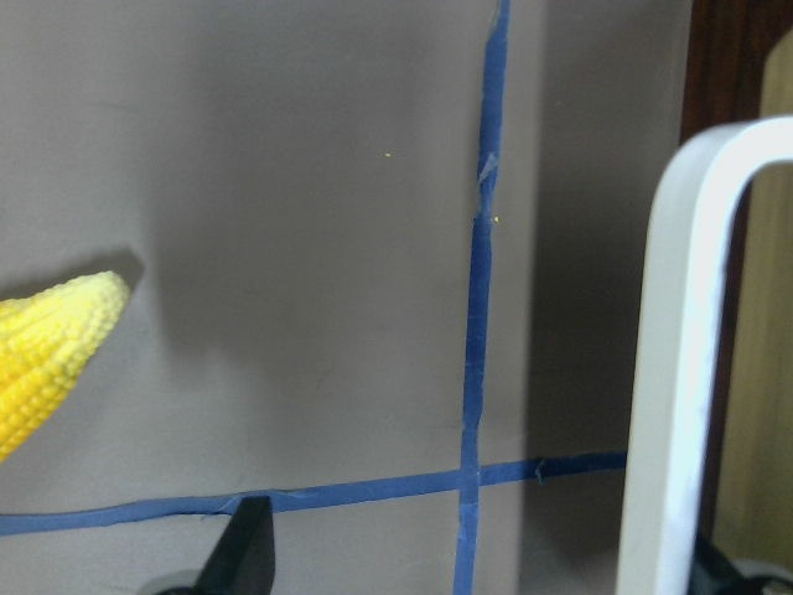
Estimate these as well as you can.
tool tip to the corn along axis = 3 cm.
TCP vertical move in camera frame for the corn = Up.
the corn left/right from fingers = Left by 12 cm.
